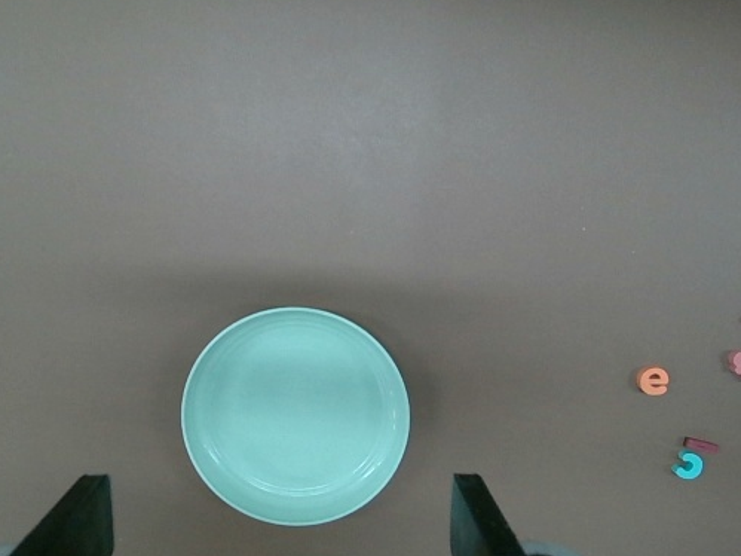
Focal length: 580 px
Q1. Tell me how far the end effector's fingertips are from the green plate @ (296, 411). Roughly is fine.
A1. About 36 centimetres.

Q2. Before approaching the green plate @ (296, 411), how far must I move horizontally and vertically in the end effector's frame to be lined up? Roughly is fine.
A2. Left: 1 centimetre / down: 10 centimetres.

